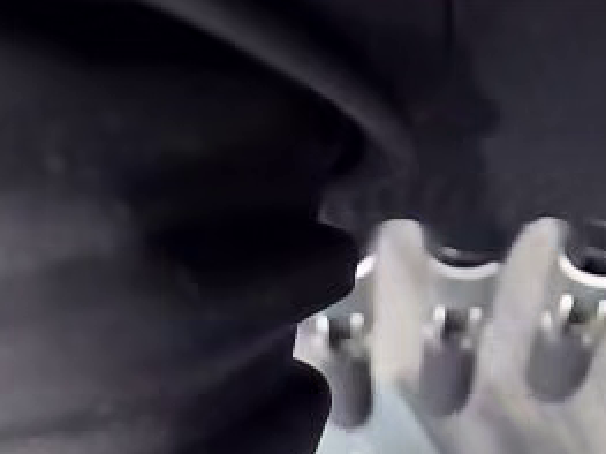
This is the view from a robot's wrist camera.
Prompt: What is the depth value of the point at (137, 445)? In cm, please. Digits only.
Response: 6.3

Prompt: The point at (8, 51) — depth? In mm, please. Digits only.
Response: 53

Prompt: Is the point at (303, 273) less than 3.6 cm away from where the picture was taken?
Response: No.

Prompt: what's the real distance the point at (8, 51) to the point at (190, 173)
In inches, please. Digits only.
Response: 0.5

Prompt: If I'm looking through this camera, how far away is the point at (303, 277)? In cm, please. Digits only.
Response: 7.1

